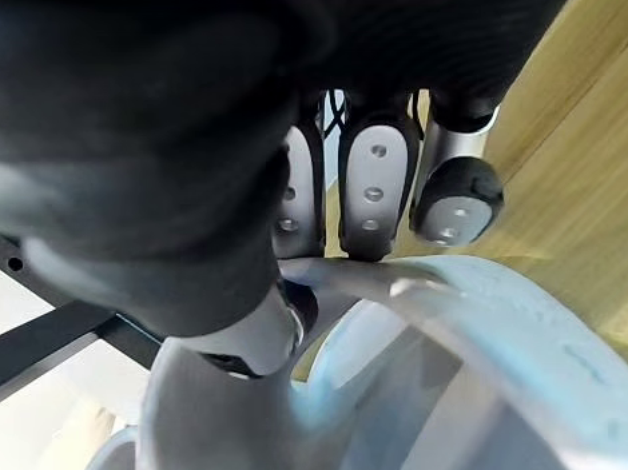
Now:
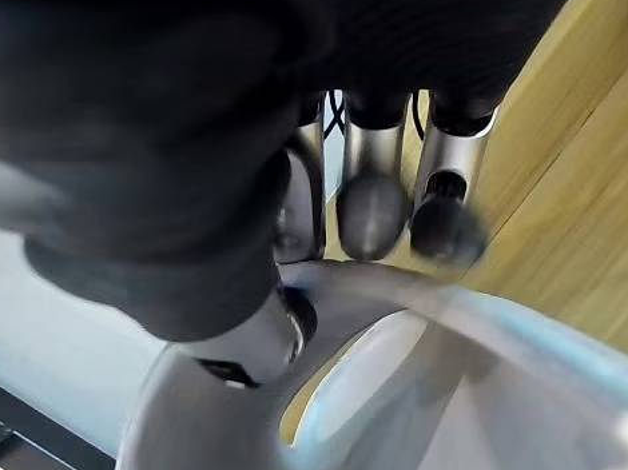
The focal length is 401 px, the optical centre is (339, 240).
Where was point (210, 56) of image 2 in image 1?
on the gripper
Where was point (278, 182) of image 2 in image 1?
on the gripper
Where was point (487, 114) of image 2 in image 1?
on the gripper
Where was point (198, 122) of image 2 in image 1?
on the gripper
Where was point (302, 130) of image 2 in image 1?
on the gripper
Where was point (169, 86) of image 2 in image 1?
on the gripper
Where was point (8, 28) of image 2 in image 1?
on the gripper
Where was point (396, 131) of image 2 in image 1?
on the gripper
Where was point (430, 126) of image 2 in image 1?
on the gripper
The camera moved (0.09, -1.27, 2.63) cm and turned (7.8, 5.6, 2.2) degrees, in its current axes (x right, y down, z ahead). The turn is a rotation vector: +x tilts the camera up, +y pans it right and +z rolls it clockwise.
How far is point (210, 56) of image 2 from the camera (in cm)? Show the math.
Same point in image 1: it moves with the camera, so can't triangulate
Depth ~ 4.5 cm
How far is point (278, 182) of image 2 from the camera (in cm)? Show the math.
Same point in image 1: it moves with the camera, so can't triangulate
Depth ~ 6.6 cm
